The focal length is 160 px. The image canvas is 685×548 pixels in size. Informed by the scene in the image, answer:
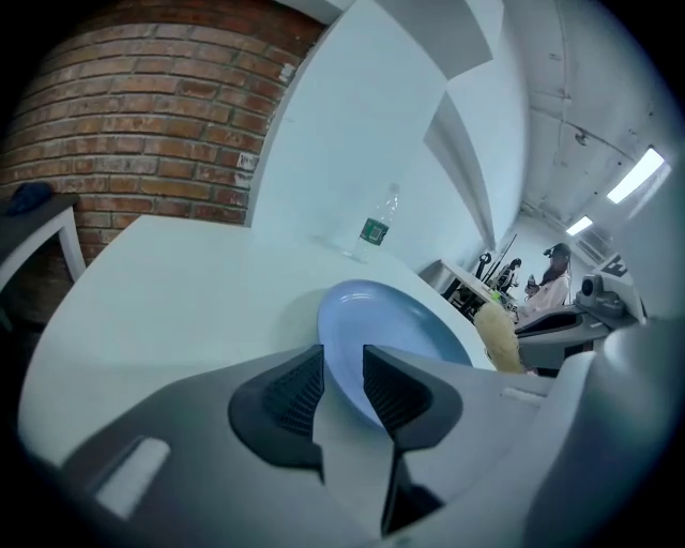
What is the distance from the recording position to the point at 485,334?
124 mm

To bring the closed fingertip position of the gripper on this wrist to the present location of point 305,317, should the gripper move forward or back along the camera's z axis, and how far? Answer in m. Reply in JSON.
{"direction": "forward", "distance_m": 0.096}

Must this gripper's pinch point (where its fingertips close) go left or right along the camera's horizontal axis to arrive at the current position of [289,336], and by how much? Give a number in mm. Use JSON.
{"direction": "left", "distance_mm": 72}

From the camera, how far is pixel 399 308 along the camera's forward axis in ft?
0.939

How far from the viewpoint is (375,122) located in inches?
13.28

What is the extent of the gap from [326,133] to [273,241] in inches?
11.18

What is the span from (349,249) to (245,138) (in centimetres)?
47.5

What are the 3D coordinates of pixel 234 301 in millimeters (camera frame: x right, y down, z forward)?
(-136, 38, 175)

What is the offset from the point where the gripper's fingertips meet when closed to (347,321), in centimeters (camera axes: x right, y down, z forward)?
(-0.5, 1.8, 10.9)

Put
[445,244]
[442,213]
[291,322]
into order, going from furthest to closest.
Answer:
[445,244], [442,213], [291,322]

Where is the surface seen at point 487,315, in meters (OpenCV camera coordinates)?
(0.145, 0.046, 0.130)

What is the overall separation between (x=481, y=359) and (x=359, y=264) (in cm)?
38.6

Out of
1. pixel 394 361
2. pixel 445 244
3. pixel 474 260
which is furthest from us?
pixel 474 260

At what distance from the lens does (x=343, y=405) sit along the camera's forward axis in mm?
126

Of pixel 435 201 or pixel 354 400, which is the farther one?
pixel 435 201

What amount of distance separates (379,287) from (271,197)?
31.3 cm

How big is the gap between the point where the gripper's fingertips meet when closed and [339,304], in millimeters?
123

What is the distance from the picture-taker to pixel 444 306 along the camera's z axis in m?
0.436

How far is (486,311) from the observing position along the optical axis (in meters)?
0.134

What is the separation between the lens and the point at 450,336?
0.804 feet

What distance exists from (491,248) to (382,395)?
3928mm

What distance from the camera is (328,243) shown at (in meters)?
0.474

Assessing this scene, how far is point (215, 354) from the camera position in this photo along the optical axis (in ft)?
0.375

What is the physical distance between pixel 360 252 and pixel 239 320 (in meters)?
0.340

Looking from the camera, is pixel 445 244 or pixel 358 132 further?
pixel 445 244

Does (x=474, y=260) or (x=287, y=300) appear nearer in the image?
(x=287, y=300)

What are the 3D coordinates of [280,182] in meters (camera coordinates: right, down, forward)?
(-0.148, -0.202, 0.330)
